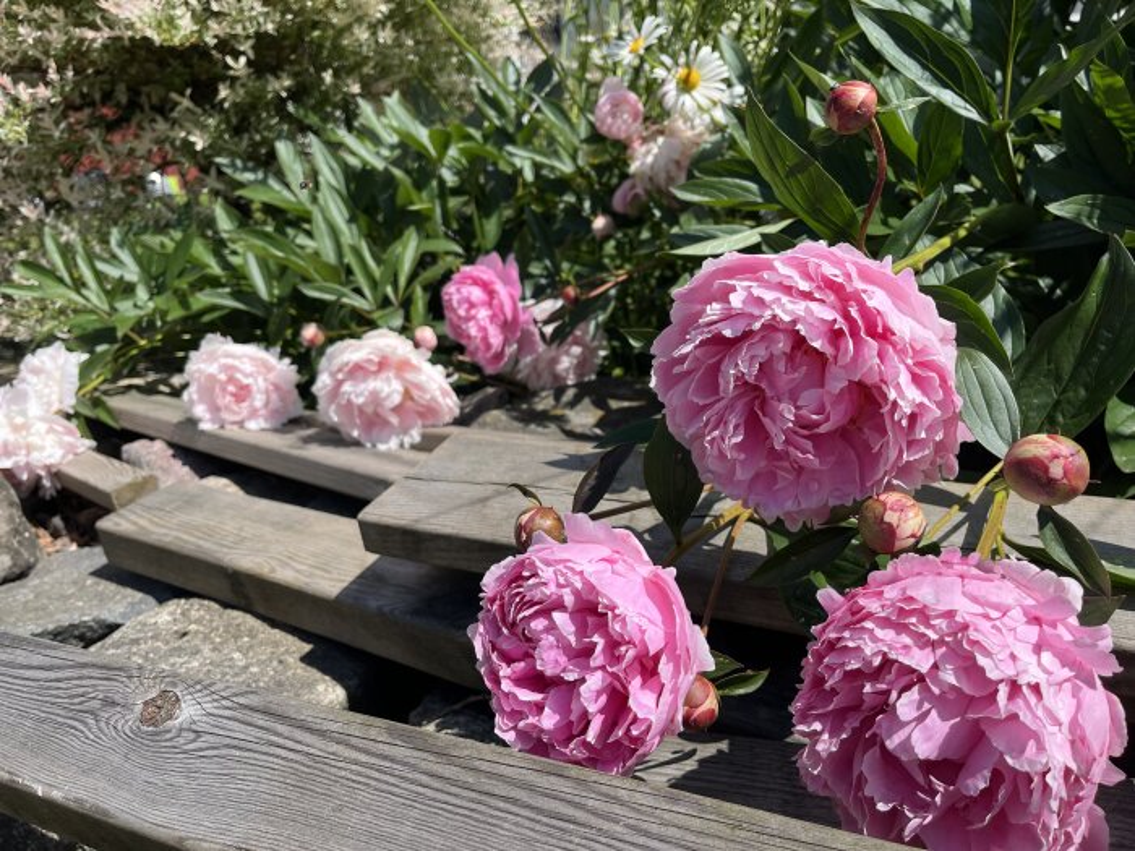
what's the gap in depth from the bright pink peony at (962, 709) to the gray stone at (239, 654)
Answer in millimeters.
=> 483 millimetres.
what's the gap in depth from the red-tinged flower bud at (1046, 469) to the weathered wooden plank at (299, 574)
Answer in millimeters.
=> 459 millimetres.
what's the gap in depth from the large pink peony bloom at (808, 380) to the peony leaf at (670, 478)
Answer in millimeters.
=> 133 millimetres.
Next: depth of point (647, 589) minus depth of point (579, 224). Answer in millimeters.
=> -770 millimetres.
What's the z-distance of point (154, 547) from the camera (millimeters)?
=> 1279 millimetres.
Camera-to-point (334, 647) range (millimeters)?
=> 1181 millimetres.
